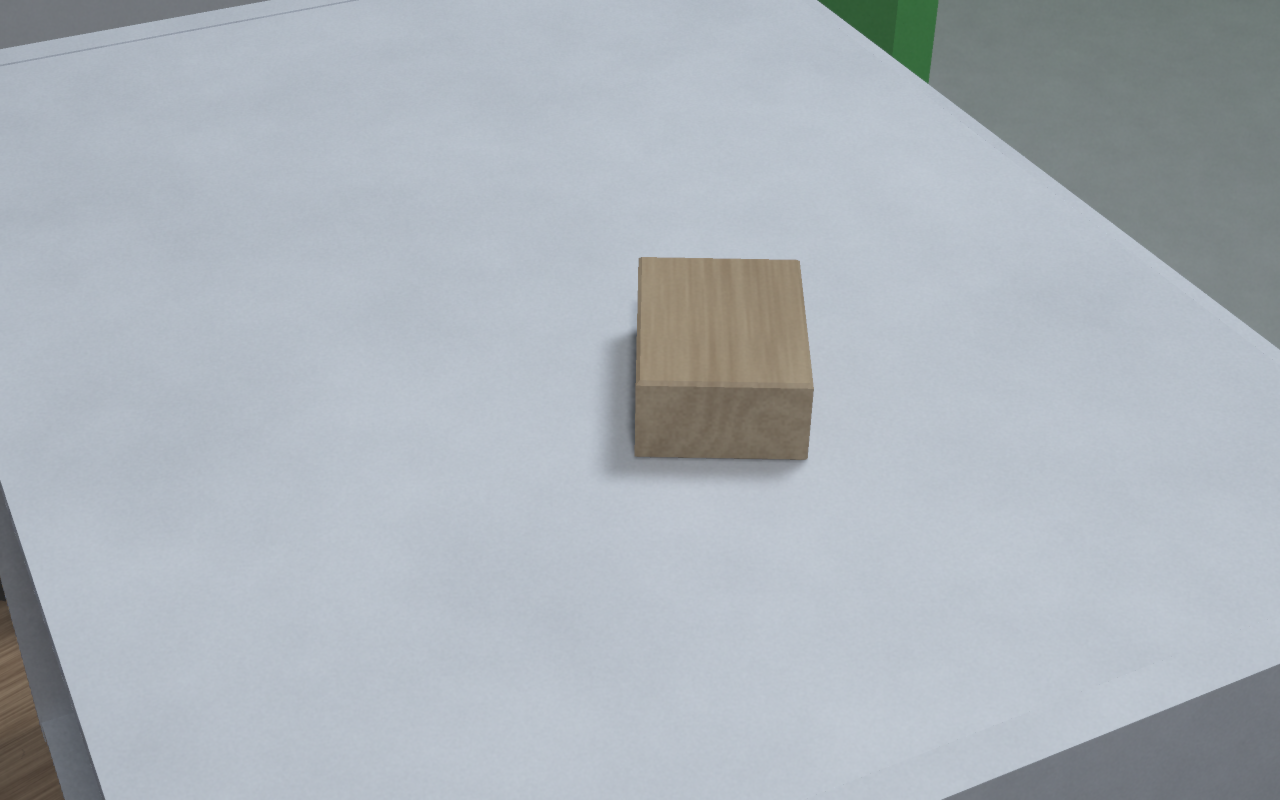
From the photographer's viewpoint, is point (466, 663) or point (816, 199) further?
point (816, 199)

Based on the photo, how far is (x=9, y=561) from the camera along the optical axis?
22.48 inches

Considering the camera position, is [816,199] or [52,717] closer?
[816,199]

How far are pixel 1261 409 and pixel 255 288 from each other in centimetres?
21.5

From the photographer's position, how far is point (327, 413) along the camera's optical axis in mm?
363

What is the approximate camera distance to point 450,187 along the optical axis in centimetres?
43.4

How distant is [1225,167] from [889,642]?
7.521 feet

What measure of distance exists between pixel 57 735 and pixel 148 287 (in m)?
0.267

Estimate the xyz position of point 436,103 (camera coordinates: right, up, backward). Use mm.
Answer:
(-53, 77, -469)

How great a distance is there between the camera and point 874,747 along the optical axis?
0.294 meters

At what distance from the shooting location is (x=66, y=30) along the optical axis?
97.1 centimetres

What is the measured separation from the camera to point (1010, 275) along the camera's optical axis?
407 millimetres

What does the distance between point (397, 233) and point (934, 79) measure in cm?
232.1

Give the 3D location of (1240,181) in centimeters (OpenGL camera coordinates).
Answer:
(80.5, 29.3, -242.0)

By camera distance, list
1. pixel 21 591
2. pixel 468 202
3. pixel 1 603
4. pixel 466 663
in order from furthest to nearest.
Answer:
pixel 1 603 → pixel 21 591 → pixel 468 202 → pixel 466 663

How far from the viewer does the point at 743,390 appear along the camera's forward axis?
1.121 feet

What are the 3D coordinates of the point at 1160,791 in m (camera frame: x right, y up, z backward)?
(0.091, -0.068, -0.316)

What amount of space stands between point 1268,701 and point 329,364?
0.194m

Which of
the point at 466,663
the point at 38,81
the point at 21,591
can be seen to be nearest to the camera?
the point at 466,663

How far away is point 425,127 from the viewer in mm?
458

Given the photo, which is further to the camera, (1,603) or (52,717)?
(1,603)

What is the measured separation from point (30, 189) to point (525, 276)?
12.5 cm

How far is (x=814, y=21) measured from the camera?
1.676 ft
